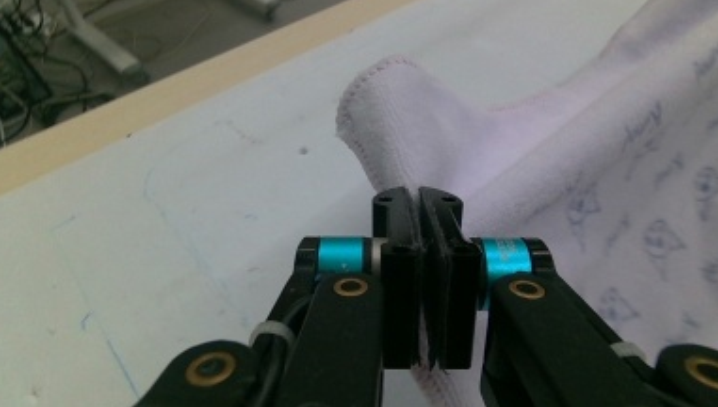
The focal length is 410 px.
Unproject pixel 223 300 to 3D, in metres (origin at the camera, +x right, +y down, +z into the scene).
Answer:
(-0.068, 0.049, 0.208)

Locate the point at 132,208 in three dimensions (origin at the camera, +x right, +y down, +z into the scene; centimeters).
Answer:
(-13.4, 0.3, 24.6)

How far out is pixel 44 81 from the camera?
132.3cm

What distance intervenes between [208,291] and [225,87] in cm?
17.4

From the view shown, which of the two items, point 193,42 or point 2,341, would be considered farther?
point 193,42

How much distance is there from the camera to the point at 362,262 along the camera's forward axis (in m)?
0.09

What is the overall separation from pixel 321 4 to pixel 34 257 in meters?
1.67

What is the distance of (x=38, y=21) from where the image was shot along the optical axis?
1.59m

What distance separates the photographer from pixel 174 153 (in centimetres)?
27.4

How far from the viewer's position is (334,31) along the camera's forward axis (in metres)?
0.39

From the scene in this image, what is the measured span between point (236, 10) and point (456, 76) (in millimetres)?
1606

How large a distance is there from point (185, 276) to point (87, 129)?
0.585 ft

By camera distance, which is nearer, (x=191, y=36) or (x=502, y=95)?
(x=502, y=95)

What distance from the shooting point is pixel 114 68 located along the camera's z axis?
1356 millimetres

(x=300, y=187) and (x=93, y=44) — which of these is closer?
(x=300, y=187)

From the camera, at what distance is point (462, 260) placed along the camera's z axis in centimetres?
7.8

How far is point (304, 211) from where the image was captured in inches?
9.50

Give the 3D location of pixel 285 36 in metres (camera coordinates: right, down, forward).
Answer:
(-0.069, -0.158, 0.388)

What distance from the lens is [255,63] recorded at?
35.1cm

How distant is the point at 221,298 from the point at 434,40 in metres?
0.28

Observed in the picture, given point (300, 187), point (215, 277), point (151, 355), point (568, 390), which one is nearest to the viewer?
point (568, 390)

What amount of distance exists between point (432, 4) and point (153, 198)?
0.31 metres

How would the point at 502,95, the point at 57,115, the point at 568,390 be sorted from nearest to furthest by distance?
the point at 568,390 < the point at 502,95 < the point at 57,115
